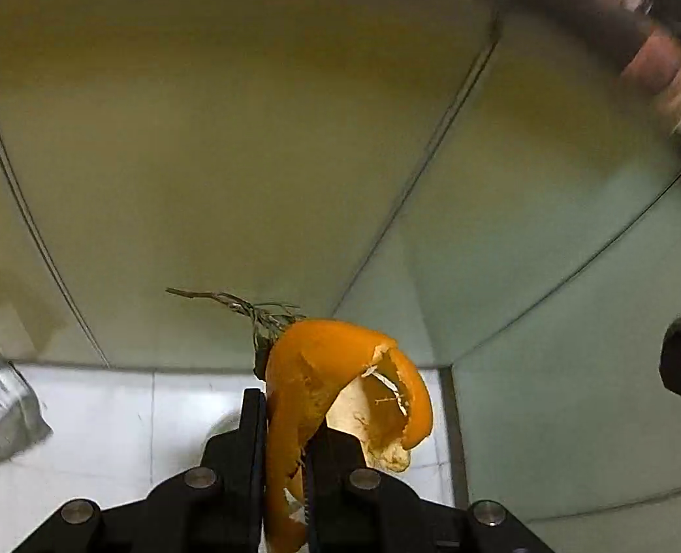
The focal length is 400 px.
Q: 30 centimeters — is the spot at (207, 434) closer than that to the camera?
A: no
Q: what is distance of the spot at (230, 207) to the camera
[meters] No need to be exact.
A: 0.32 meters
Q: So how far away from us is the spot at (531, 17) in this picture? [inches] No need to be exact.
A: 7 inches
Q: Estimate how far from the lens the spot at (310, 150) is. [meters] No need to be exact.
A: 0.28 meters
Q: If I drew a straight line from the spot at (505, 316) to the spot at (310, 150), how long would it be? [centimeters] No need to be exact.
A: 47 centimeters
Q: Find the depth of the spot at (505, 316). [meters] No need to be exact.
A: 0.62 meters
